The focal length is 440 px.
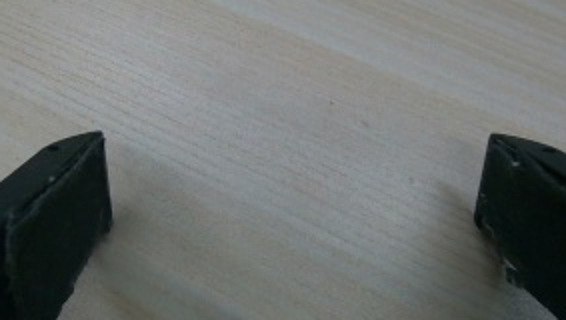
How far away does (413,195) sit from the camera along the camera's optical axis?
0.11 meters

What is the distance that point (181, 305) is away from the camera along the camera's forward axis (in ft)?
0.31

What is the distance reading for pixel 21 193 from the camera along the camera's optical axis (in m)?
0.06

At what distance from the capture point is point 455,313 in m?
0.10

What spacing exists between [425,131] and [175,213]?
0.07 m

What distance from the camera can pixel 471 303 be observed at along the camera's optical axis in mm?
100

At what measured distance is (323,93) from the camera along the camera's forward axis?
0.390 feet

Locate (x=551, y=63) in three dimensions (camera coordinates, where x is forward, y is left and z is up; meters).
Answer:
(0.127, -0.077, 0.028)

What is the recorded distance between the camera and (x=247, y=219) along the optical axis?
0.10 m

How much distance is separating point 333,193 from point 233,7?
6.5 centimetres

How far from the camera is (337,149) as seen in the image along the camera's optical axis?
0.11 metres

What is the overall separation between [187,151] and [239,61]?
0.03 metres

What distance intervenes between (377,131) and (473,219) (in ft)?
0.10

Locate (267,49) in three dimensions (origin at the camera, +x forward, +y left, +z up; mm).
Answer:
(124, 5, 32)

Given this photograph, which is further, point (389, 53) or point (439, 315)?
point (389, 53)

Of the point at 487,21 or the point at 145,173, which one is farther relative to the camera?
the point at 487,21

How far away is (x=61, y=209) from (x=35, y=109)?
0.06 metres

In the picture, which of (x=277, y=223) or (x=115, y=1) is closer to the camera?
(x=277, y=223)

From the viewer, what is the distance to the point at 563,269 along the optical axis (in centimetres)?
7.3

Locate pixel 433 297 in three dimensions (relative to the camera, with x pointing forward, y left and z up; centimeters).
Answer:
(10.0, -3.3, -3.0)

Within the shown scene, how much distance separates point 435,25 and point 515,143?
0.193ft
